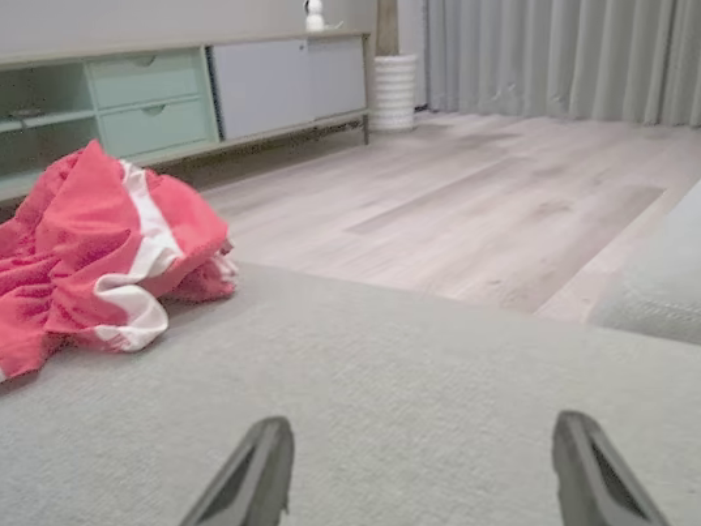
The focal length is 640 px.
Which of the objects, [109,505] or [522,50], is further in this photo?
[522,50]

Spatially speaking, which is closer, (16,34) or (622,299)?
(622,299)

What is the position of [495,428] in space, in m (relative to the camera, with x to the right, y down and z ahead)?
(0.069, 0.078, 0.294)

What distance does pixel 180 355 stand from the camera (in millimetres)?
408

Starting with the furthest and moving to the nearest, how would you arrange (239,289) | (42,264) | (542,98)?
(542,98) > (239,289) > (42,264)

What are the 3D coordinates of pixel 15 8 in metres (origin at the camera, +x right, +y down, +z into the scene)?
(-1.071, -0.803, 2.324)

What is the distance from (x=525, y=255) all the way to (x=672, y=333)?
1.171 metres

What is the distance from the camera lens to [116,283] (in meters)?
0.433

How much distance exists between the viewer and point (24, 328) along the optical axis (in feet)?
1.381

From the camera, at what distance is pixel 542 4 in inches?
150.13

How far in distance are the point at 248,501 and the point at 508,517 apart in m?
0.181

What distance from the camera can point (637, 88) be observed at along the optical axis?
359.3 centimetres

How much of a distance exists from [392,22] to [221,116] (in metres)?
1.464

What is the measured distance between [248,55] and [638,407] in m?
2.532

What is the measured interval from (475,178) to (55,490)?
7.853 ft

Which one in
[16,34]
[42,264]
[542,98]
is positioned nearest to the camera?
[42,264]

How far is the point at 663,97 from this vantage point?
3.515 m

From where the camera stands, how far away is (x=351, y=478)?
0.887 ft

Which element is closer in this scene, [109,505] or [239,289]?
[109,505]

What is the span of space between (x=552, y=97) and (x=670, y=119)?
0.687 metres

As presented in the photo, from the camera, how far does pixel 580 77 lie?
3.772 meters

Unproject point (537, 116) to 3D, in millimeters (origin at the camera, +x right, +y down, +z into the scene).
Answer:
(1118, -864, 3958)

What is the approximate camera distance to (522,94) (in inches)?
157.81
